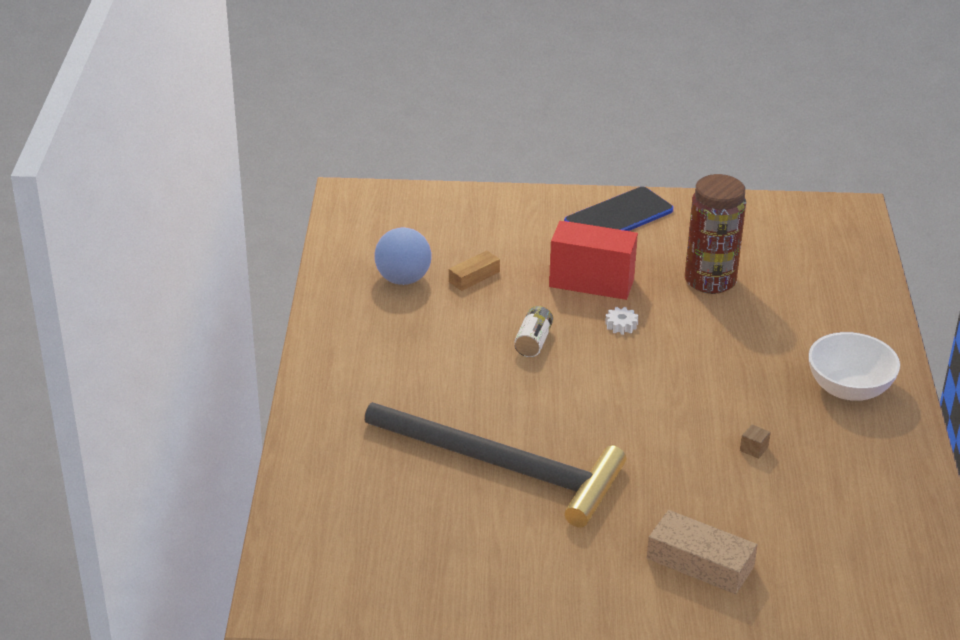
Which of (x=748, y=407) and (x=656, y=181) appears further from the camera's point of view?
(x=656, y=181)

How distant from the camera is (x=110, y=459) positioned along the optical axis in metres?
1.704

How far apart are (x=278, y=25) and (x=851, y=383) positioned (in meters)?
2.692

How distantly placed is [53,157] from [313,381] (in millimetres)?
655

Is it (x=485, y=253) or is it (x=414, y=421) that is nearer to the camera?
(x=414, y=421)

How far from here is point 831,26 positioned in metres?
4.485

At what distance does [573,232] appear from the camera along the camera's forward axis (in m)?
2.192

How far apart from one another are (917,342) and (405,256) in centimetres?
63.0

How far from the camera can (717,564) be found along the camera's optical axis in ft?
5.863

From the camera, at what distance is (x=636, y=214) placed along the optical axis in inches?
92.07

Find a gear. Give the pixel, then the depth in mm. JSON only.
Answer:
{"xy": [621, 320], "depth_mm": 2144}

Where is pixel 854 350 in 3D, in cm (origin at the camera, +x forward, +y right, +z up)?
(208.9, 44.2, -3.6)

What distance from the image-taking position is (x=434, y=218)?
2340 millimetres

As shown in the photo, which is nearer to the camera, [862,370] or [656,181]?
[862,370]

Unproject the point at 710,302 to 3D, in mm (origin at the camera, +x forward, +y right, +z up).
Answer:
(2197, 286, 22)

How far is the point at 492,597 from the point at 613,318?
0.480 metres

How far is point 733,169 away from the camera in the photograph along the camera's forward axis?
3.934m

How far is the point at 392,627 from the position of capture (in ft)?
5.759

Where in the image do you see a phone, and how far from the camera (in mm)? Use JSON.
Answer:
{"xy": [624, 210], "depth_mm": 2346}
